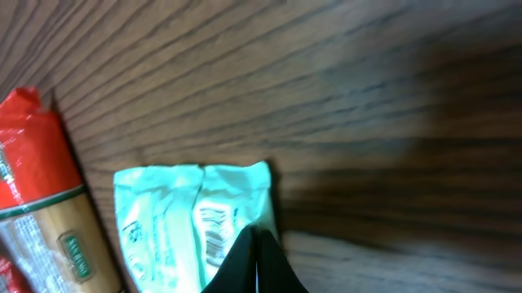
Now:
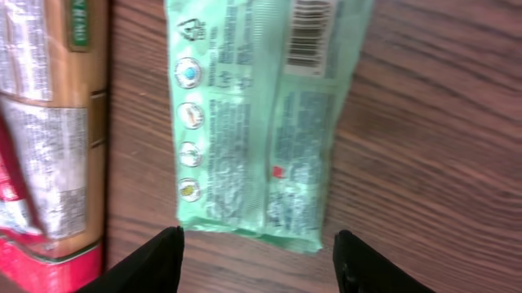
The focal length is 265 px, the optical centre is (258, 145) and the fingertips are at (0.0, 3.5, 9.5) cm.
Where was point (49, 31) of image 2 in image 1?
[63, 277]
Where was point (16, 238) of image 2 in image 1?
out of view
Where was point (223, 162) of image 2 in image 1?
out of view
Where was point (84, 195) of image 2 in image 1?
out of view
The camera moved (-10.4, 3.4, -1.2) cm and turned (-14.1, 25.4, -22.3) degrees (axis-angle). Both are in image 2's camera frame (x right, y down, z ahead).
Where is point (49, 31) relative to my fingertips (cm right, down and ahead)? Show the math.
In image 1: (63, 277)
Lens distortion: small
With the camera's turn undone = (63, 277) rotated by (14.1, -25.4, 22.3) degrees = (-257, 104)
Parallax in x = -257 − 49 = -306 px
Pixels from centre = -257 − 258 = -515 px
Depth = (focal length × move right − pixels from centre × move ahead) ÷ parallax = (265 × (-10.4) − (-515) × (-1.2)) ÷ (-306) = (-2756 − 618) ÷ (-306) = -3374 ÷ (-306) = 11.0 cm
Right of the camera = (x − centre x) × depth ÷ focal length = (49 − 258) × 11.0 ÷ 265 = -8.7 cm
Down from the camera = (y − centre y) × depth ÷ focal length = (31 − 145) × 11.0 ÷ 265 = -4.7 cm
From the fingertips = (right, down, depth) − fingertips = (-8.7, -4.7, 11.0) − (0.0, 3.5, 9.5) = (-8.7, -8.2, 1.5) cm
Would closing now pinch that exact spot? no
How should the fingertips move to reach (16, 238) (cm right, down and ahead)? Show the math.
In image 1: out of view, so can't triangulate
Depth ≈ 15.3 cm
Right of the camera ≈ -14.1 cm
Down from the camera ≈ 5.5 cm
From the fingertips = (right, down, depth) − fingertips = (-14.1, 5.5, 15.3) − (0.0, 3.5, 9.5) = (-14.1, 2.0, 5.8) cm
Would closing now pinch that exact spot? no
